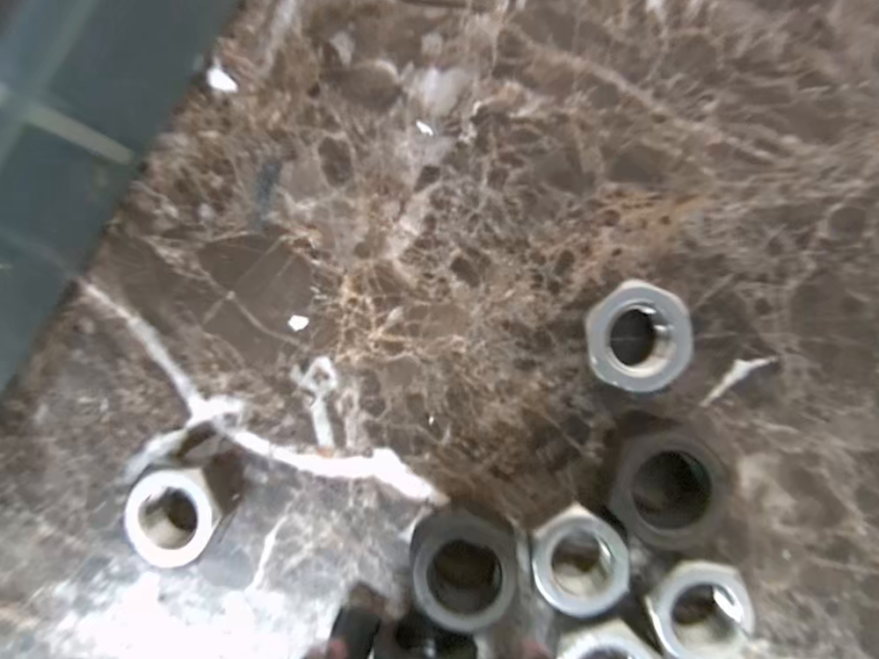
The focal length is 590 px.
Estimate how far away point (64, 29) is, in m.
0.096
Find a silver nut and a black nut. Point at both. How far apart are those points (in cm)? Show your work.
Silver nut: pixel (654, 318), depth ≈ 13.0 cm
Black nut: pixel (671, 487), depth ≈ 13.0 cm
Offset in the image plane ≈ 3.5 cm
Depth offset = 13.0 - 13.0 = 0.0 cm
Total distance = sqrt(offset in the image plane^2 + depth offset^2) = sqrt(3.5^2 + 0.0^2) = 3.5 cm
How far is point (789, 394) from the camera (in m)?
0.134
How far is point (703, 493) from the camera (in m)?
0.125
